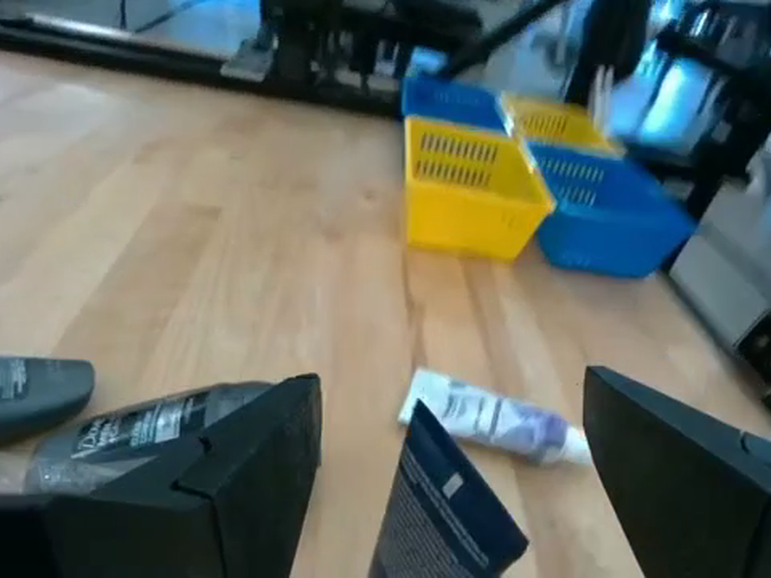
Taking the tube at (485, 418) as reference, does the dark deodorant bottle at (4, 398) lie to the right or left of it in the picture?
Left.
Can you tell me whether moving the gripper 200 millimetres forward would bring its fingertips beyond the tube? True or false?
True.
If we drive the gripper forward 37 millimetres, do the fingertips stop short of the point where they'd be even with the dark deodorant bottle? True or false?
True.
